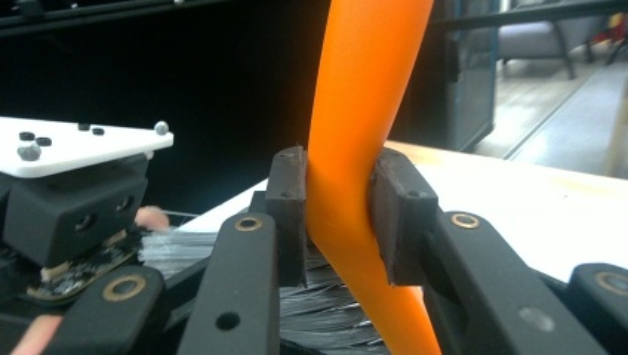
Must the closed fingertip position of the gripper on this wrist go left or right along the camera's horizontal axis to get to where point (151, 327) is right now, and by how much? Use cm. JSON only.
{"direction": "left", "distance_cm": 3.6}

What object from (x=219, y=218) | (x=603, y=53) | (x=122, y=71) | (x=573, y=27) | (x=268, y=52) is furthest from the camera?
(x=603, y=53)

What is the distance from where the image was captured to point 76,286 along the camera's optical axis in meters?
0.122

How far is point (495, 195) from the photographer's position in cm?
41.0

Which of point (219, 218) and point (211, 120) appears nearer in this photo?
point (219, 218)

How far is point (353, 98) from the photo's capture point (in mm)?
84

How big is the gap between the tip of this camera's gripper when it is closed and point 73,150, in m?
0.105

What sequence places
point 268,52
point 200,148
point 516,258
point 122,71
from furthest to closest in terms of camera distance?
point 268,52 > point 200,148 > point 122,71 > point 516,258

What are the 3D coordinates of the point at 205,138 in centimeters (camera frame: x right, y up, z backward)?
(-36.6, 13.2, -108.6)

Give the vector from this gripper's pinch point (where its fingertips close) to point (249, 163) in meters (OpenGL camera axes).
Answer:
(-0.250, 0.059, -1.107)

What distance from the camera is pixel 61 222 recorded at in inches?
4.58

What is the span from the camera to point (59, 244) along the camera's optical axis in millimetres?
120

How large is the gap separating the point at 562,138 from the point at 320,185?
89.28 inches

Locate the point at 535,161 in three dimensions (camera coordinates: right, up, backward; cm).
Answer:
(116.1, 8.0, -167.3)

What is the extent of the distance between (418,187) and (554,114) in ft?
8.709

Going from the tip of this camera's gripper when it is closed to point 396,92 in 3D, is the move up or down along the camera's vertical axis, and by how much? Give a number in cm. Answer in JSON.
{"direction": "up", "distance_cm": 2.9}

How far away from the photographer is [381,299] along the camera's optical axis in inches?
4.01

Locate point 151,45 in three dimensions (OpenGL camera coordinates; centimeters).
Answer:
(-47.0, 38.5, -93.0)

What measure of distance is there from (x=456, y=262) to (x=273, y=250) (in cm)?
3.5

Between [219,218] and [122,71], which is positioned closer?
[219,218]

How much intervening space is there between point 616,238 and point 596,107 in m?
2.467

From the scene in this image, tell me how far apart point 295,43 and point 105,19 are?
650 mm

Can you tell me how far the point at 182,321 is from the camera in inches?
2.47

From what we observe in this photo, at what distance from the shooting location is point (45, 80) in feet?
2.590

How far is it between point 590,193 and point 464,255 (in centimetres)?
46.4

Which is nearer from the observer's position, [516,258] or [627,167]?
[516,258]

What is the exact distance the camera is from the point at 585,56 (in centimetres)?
312.5
